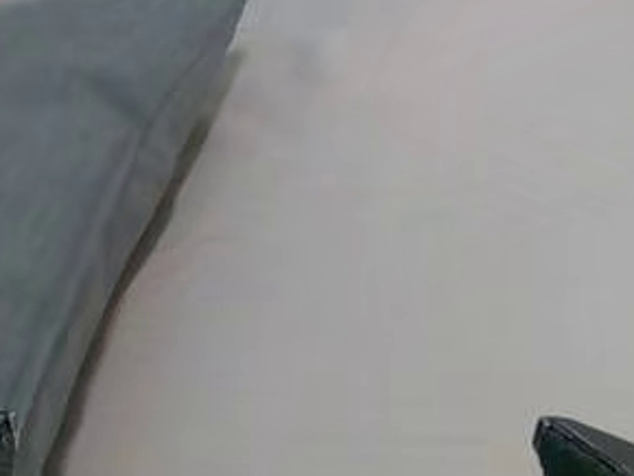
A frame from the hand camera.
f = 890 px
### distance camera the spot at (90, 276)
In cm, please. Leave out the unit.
30.1

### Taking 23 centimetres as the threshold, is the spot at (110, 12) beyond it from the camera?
yes

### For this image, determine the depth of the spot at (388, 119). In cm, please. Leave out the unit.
40.2

